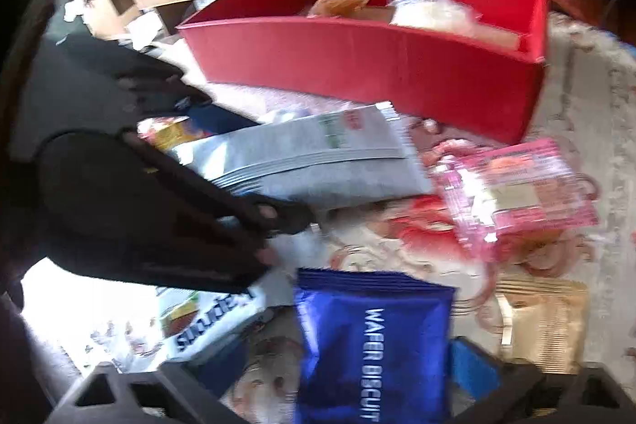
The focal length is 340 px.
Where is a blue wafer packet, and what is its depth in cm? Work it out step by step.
Location: (375, 330)
Opposite edges: (305, 351), (447, 358)
Apparent span = sqrt((447 - 305)^2 + (358 - 351)^2) = 142 px
True span ≈ 5.7 cm
Depth = focal length * true span / apparent span = 340 * 5.7 / 142 = 13.6 cm
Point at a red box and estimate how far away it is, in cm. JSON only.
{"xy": [251, 37], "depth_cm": 19.9}
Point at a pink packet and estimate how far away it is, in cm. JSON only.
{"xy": [506, 195], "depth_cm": 15.1}
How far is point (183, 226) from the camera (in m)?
0.09
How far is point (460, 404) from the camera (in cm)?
12.7
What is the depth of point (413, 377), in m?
0.12
